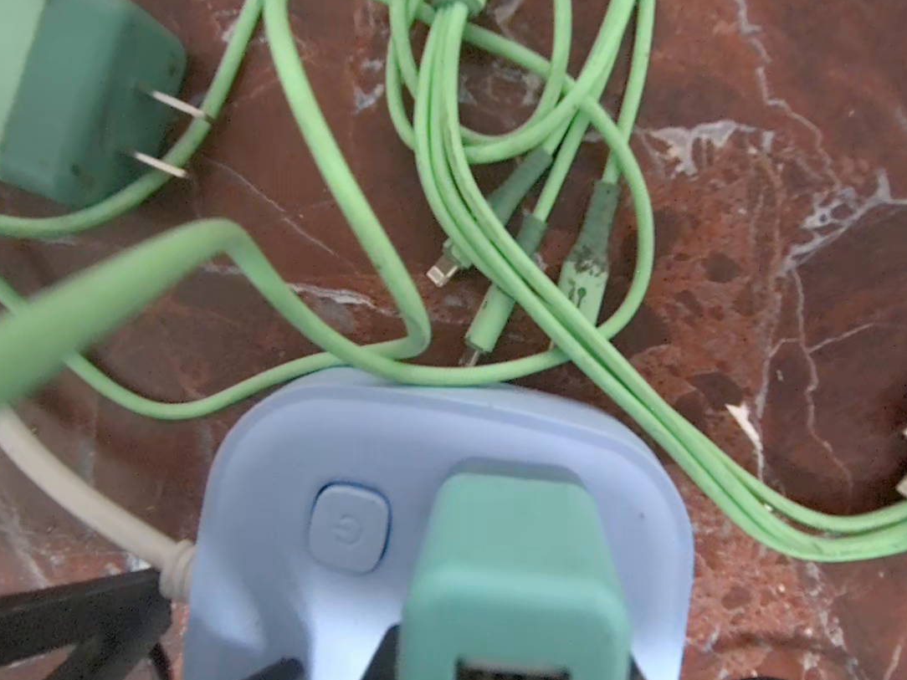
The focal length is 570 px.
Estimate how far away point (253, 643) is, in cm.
11.1
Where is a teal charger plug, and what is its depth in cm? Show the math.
Pixel: (516, 626)
Edge pixels: (398, 646), (631, 663)
Size in the image = sqrt((631 - 398)^2 + (663 - 646)^2) = 234 px
Physical size: about 2.6 cm
Distance = focal length * physical size / size in the image = 570 * 2.6 / 234 = 6.3 cm
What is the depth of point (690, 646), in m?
0.144
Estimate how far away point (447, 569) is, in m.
0.065
